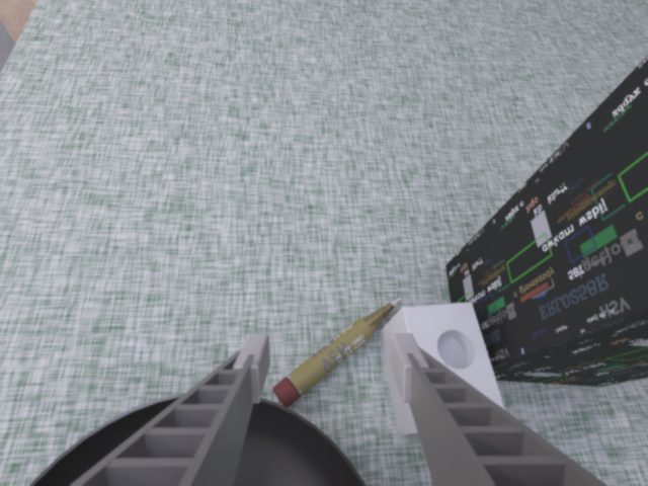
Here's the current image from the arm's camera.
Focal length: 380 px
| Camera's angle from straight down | 30° |
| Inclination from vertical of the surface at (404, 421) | 0° |
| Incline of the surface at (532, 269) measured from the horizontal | 90° |
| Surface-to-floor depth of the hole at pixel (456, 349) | 0.5 inches |
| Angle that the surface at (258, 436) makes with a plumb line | 49° |
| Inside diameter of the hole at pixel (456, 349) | 0.9 inches |
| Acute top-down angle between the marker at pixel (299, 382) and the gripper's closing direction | 39° |
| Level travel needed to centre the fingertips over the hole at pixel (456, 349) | 3.6 inches |
